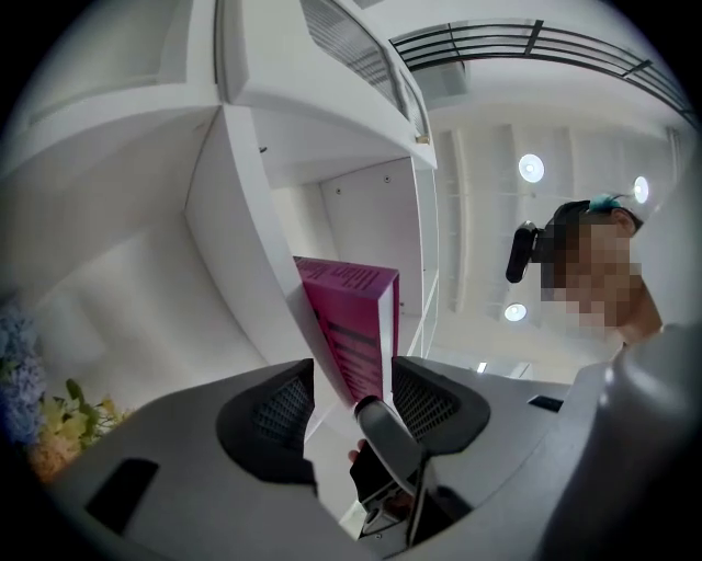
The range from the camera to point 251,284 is 11.8 centimeters.
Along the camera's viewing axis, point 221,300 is 24.4 centimeters out.
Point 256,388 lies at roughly 5.5 centimeters from the camera.
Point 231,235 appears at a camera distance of 9.8 centimeters.
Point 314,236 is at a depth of 40.9 centimeters.
